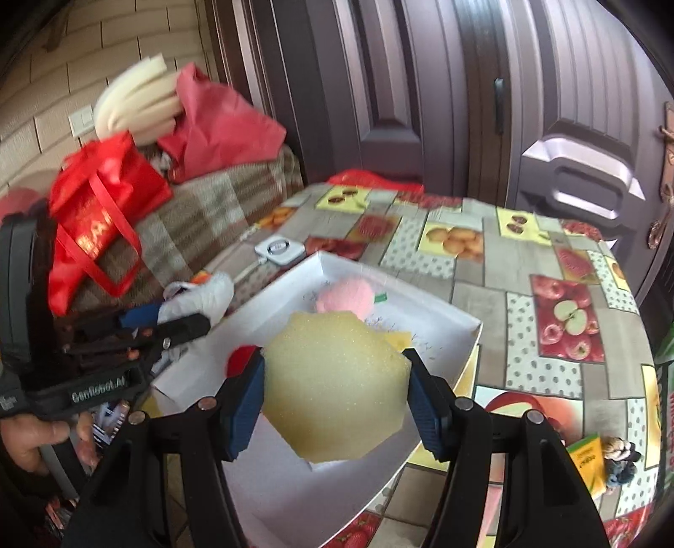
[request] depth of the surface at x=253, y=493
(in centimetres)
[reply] 17.9 cm
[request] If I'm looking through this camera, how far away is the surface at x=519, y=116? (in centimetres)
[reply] 47.8 cm
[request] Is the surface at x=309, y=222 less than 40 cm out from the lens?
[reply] no
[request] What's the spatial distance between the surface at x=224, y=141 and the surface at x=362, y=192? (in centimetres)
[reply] 36.6 cm
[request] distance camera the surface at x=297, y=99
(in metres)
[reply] 0.649 m
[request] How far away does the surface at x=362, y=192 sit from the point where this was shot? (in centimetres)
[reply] 61.2 cm
